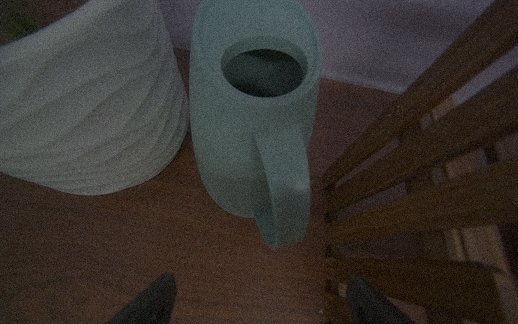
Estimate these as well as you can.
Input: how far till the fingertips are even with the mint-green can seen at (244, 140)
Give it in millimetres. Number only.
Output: 57
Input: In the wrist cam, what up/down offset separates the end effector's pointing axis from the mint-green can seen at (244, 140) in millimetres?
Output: up 52
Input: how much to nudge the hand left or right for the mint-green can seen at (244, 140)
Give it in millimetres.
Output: left 10
